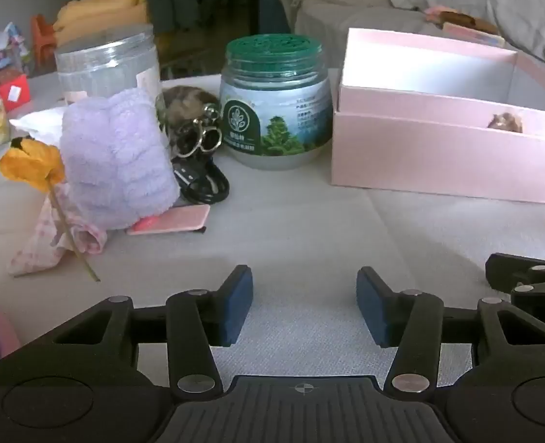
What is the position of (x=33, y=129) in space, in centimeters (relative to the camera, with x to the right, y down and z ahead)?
(-21.2, -7.4, 26.2)

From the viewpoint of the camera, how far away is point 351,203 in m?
0.221

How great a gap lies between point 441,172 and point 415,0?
1.794 metres

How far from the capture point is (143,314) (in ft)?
0.297

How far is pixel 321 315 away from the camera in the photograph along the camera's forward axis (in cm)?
16.0

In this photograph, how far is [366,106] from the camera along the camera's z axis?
7.75 inches

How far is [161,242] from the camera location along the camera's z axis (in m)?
0.201

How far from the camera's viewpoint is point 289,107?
0.716 feet

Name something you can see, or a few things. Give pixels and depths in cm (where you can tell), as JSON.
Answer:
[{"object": "dried orange flower", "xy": [32, 161], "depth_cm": 20.4}, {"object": "green-lidded jar", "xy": [275, 103], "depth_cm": 21.6}, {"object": "pink checked cloth", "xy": [54, 234], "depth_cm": 18.4}, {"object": "pink card", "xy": [171, 219], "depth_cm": 20.2}, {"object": "clear plastic jar", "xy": [108, 64]}, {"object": "open pink box", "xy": [462, 161], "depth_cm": 20.2}]

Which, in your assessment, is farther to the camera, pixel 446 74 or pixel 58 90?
pixel 58 90

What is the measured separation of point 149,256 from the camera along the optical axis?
19.2 centimetres

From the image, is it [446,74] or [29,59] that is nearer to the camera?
[446,74]

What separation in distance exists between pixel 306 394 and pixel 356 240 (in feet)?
0.464

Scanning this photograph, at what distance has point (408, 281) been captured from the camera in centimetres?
17.1

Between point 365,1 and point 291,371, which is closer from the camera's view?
point 291,371

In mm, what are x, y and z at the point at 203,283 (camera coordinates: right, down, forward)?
(-34, 31, 177)

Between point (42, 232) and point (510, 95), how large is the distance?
0.455 meters

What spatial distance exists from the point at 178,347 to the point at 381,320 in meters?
0.056
